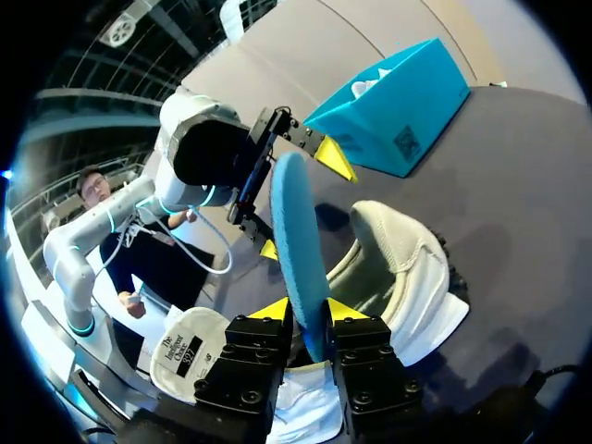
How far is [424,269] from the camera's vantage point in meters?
0.092

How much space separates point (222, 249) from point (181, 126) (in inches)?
80.20

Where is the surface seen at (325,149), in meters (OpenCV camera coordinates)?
(0.012, -0.061, 0.144)

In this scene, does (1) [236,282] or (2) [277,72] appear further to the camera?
(2) [277,72]

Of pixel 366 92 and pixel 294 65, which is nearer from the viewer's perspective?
pixel 366 92

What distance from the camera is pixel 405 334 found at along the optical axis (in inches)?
3.64

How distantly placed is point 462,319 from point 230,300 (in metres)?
0.546

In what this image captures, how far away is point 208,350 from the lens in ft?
0.359

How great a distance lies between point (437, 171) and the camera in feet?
0.744

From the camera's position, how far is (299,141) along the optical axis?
0.510 feet

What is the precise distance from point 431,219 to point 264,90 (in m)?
1.662

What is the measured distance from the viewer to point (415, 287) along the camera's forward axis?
0.293ft

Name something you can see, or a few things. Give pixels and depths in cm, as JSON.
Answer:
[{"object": "insole", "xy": [298, 251], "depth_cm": 9.1}]

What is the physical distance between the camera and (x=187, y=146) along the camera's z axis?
0.132m

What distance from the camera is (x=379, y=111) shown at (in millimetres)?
219

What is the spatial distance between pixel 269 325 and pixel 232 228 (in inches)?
80.29

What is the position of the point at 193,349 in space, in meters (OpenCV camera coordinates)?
(-0.083, 0.088, 0.102)

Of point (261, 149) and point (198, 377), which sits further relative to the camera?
point (261, 149)
